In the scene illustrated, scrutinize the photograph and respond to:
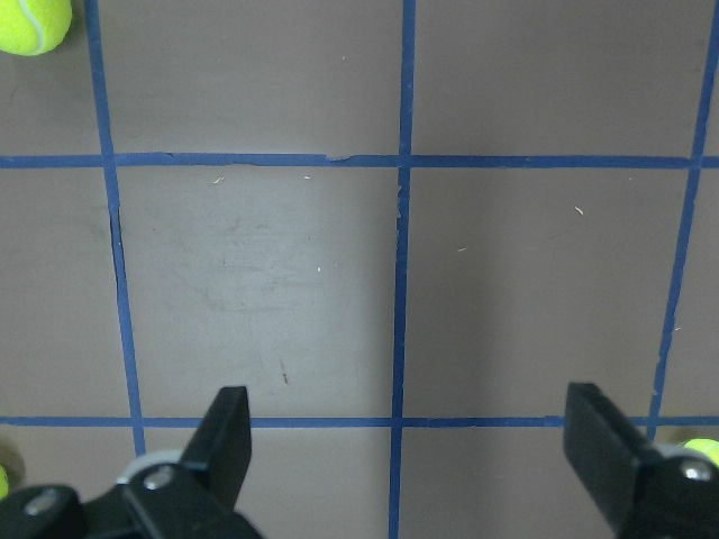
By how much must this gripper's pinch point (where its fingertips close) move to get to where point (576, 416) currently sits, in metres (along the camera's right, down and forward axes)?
(0.042, 0.000, -0.023)

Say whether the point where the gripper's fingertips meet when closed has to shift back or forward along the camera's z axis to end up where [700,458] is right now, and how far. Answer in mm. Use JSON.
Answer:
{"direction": "back", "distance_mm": 59}

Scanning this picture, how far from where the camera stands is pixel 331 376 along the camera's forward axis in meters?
0.476

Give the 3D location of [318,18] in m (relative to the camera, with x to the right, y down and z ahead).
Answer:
(-0.038, -0.189, 0.399)

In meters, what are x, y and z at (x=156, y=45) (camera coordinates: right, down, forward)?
(-0.163, -0.170, 0.402)

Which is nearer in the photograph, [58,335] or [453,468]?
[58,335]

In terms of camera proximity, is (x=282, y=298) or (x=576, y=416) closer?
(x=576, y=416)

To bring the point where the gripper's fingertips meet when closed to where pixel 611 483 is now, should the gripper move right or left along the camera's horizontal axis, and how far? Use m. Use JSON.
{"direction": "right", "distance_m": 0.042}

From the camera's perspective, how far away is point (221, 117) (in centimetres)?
41.7

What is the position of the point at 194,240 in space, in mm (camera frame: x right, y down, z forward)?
(-146, -22, 442)

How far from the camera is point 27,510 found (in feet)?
0.293

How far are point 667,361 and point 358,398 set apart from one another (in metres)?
0.283

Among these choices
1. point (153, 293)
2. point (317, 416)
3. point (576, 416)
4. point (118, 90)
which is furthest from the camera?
point (317, 416)

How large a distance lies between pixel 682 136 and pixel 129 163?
0.449 metres

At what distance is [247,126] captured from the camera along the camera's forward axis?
0.419m

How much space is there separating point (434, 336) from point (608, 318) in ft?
0.508

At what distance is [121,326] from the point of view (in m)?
0.461

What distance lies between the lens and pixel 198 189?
431 millimetres

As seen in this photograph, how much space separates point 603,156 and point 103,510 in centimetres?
43.1

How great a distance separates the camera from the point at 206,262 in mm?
447

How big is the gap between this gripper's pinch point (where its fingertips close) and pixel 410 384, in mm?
328

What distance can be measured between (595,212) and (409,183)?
0.159 metres

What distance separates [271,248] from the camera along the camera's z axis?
1.459ft

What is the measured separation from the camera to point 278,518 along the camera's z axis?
0.514 m

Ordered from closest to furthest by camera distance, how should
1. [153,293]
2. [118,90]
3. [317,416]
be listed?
[118,90] < [153,293] < [317,416]

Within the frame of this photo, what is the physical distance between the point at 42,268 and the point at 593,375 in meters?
0.495

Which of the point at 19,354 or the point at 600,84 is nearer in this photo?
the point at 600,84
